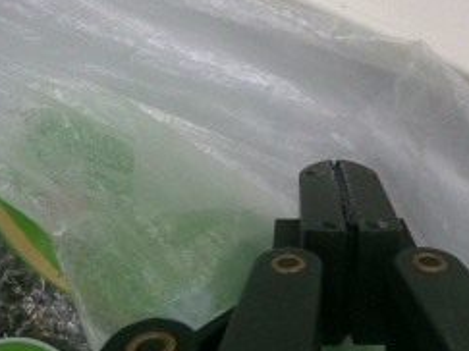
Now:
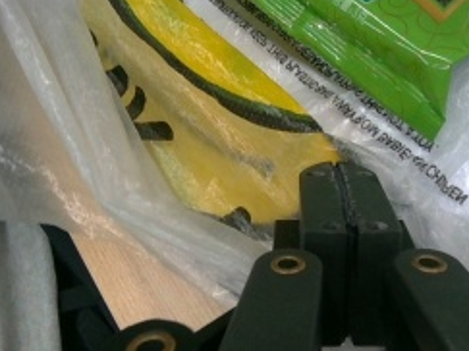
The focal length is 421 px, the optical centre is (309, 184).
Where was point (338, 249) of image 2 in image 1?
on the gripper
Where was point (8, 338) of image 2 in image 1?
out of view
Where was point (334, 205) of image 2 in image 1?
on the gripper
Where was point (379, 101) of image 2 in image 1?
out of view
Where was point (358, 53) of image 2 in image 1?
out of view
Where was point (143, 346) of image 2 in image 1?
on the gripper
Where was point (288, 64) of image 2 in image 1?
out of view
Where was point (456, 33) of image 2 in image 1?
out of view
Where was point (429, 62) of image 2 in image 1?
out of view
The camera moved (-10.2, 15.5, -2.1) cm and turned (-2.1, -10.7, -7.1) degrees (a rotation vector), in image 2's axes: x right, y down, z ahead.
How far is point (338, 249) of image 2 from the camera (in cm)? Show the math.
In image 1: it moves with the camera, so can't triangulate
Estimated depth ≈ 7.7 cm
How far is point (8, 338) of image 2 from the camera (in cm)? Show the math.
In image 1: out of view, so can't triangulate
Estimated depth ≈ 17.3 cm
